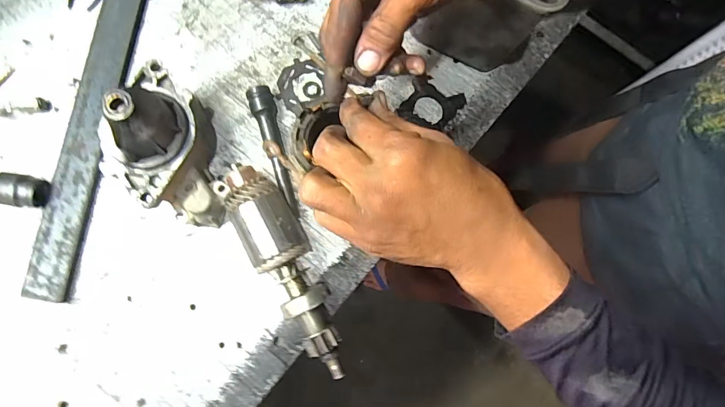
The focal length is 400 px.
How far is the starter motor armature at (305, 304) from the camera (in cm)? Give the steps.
Edge pixels: (236, 165), (343, 377)
Physical size ≈ 20.0 cm
Apparent size = √((343 − 236)² + (377 − 165)²) = 237 px
Depth = focal length × physical size ÷ apparent size = 400 × 20.0 ÷ 237 = 33.8 cm
